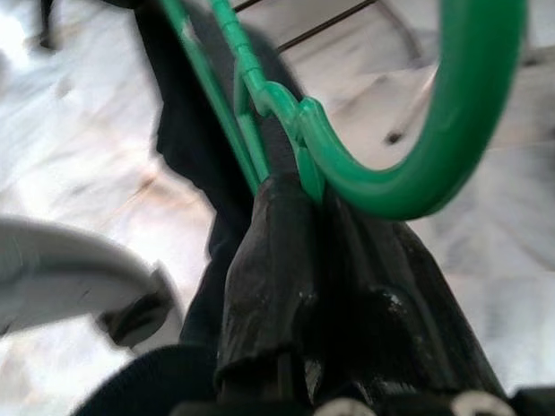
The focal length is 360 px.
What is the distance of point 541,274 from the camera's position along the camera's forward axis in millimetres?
775

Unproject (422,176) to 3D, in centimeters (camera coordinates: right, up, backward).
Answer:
(2.9, 0.6, -7.3)

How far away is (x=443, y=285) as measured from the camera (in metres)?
0.075

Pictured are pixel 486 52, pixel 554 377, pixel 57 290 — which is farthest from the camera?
pixel 554 377

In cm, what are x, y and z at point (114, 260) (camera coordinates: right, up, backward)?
(-16.0, -5.1, -35.3)

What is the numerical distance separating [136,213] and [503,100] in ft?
3.581

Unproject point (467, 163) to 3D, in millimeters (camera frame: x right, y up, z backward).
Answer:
(37, 9, -70)

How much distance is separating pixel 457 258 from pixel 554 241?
0.694 feet

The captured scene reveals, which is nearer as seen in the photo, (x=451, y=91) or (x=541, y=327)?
(x=451, y=91)

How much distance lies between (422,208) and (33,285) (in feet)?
0.986

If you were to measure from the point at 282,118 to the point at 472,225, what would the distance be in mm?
885

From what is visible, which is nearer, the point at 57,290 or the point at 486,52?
the point at 486,52

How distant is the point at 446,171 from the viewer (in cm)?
7.0

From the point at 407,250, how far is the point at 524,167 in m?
1.005

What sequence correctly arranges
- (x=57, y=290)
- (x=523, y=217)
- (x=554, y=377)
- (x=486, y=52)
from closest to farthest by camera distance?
(x=486, y=52) → (x=57, y=290) → (x=554, y=377) → (x=523, y=217)

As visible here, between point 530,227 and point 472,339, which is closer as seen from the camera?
point 472,339

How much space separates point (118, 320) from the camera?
0.374 metres

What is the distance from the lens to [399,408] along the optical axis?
64 millimetres

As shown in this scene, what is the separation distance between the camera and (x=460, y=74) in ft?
0.202

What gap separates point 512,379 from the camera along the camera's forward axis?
66.5 cm

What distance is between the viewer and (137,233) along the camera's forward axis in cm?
101.6

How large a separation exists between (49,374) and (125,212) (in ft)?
1.532

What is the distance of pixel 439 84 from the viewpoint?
0.067m
